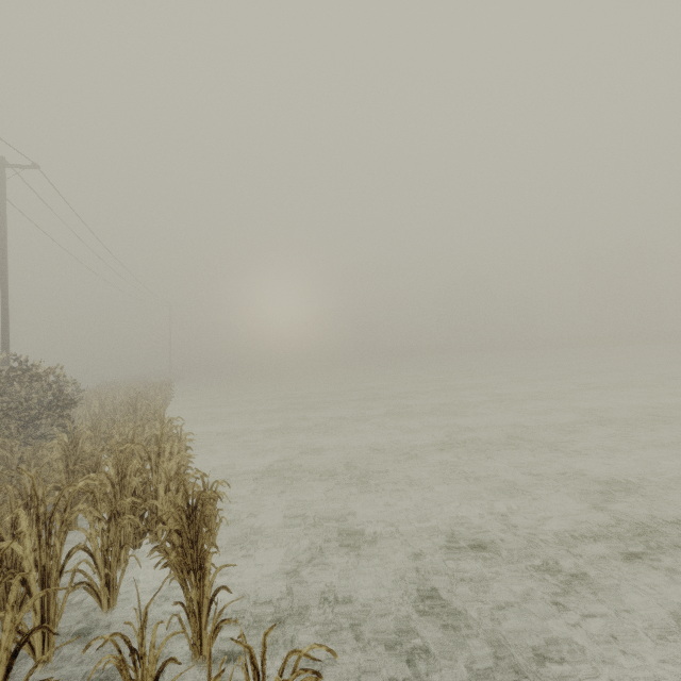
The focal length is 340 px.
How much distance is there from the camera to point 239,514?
22.5 feet

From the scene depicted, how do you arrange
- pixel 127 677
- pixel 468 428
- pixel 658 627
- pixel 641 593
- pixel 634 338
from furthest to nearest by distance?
pixel 634 338
pixel 468 428
pixel 641 593
pixel 658 627
pixel 127 677

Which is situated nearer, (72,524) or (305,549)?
(305,549)

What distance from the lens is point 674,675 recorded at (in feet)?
10.0

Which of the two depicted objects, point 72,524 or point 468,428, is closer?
point 72,524

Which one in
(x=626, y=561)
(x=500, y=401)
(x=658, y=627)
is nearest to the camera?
(x=658, y=627)

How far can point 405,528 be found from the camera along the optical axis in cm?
583

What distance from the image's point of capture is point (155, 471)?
236 inches

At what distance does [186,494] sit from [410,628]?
3190 millimetres

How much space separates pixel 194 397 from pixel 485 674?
30962 mm

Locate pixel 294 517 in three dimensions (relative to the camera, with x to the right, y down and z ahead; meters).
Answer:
(-0.89, 3.40, 6.53)

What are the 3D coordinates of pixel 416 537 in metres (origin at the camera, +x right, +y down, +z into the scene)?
(1.23, 3.20, 5.52)

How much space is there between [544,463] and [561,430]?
3.30 meters

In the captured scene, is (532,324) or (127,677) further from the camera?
(532,324)

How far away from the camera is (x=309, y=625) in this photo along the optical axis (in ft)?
12.9

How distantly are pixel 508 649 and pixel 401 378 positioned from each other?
1158 inches

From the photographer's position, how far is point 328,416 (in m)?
16.0

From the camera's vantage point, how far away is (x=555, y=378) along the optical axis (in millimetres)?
22297

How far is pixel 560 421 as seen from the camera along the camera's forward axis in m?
11.7
